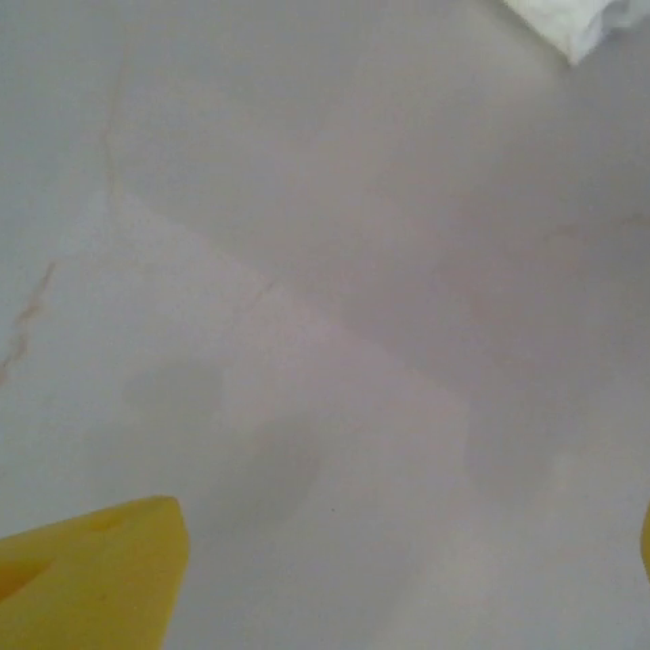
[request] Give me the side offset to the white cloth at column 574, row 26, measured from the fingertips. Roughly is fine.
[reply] right: 8 cm
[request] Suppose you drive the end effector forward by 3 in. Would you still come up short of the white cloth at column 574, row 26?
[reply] yes
